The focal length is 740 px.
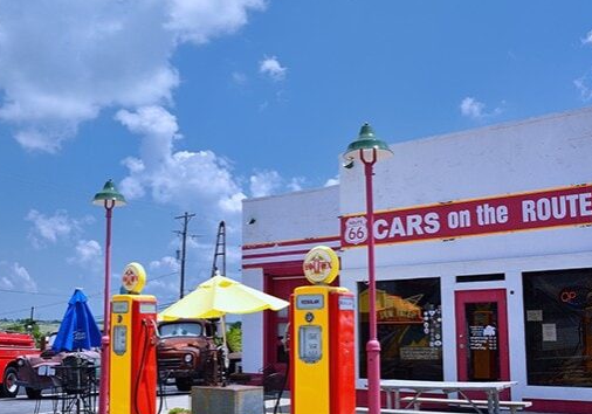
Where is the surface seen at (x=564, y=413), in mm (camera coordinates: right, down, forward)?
(4742, 3649, 13196)

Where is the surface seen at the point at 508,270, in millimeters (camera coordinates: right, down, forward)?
(4008, 1206, 14126)

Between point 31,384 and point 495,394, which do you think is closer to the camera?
point 495,394

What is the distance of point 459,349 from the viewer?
569 inches

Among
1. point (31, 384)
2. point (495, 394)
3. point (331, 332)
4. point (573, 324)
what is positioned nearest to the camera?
point (331, 332)

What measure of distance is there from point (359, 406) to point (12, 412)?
24.2 ft

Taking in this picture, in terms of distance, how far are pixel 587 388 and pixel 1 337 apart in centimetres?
1493

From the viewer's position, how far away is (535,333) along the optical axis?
13.7 meters

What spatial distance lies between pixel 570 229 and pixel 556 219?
1.04ft

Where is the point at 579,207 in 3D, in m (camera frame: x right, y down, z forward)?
(5.11, 0.01, 13.53)

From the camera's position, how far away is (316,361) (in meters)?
7.83

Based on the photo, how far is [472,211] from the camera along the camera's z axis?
48.6 feet

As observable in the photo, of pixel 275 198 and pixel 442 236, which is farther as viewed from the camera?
pixel 275 198

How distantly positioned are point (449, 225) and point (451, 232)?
0.48 ft

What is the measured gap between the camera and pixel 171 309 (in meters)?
10.6

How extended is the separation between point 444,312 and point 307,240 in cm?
581

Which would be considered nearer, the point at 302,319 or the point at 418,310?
the point at 302,319

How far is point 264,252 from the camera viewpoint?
20.5m

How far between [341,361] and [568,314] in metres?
7.25

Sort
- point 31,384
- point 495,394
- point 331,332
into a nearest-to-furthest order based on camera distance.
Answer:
point 331,332 < point 495,394 < point 31,384

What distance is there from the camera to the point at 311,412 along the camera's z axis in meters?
7.80

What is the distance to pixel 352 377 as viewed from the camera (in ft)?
25.5

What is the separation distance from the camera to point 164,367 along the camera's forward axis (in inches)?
726
